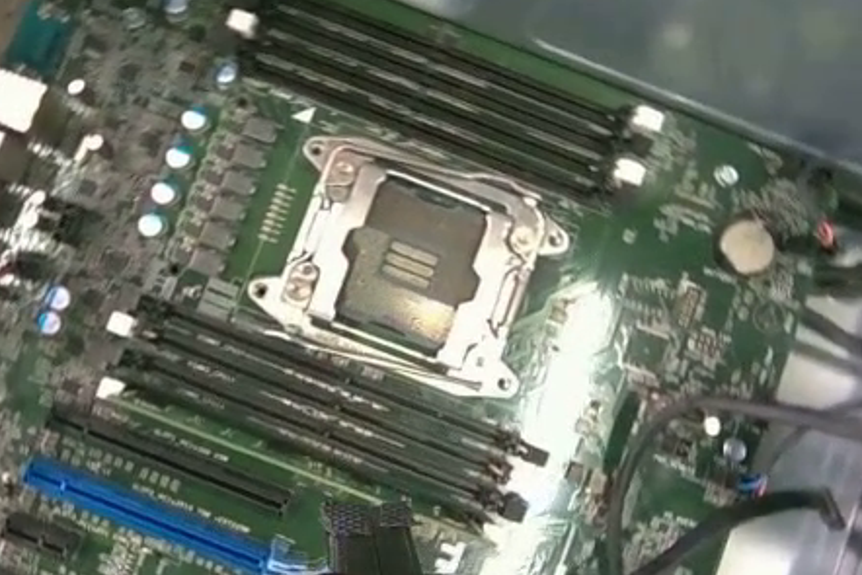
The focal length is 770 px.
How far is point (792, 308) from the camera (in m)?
0.287
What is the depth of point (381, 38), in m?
0.289
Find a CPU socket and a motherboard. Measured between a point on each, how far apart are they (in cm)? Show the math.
CPU socket: at (414, 254), depth ≈ 28.4 cm
Motherboard: at (340, 246), depth ≈ 27.8 cm
Offset across the image ≈ 2.7 cm
Depth offset = 28.4 - 27.8 = 0.6 cm
Distance = √(offset across the image² + depth offset²) = √(2.7² + 0.6²) = 2.8 cm
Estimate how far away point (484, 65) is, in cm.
28.8
